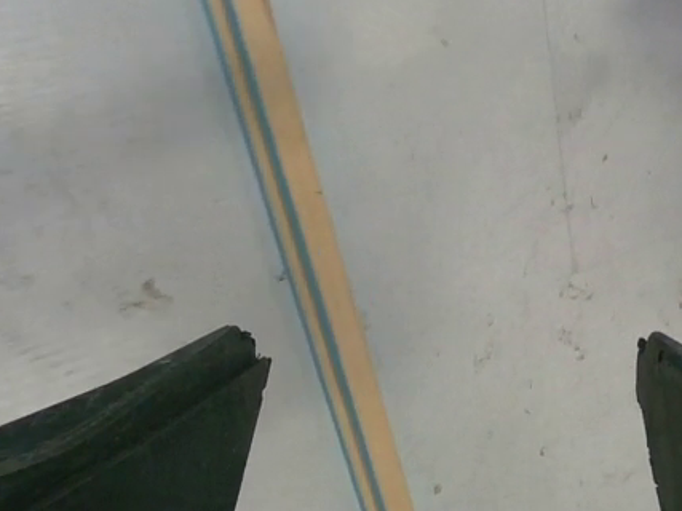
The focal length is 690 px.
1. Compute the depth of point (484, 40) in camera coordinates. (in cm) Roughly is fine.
Approx. 36 cm
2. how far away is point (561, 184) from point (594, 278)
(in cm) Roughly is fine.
Approx. 7 cm
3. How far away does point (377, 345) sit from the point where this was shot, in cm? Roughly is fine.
Approx. 35 cm
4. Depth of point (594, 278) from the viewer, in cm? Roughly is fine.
Approx. 41 cm
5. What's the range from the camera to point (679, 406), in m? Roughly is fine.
Approx. 0.11 m
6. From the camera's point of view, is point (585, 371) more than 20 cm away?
Yes
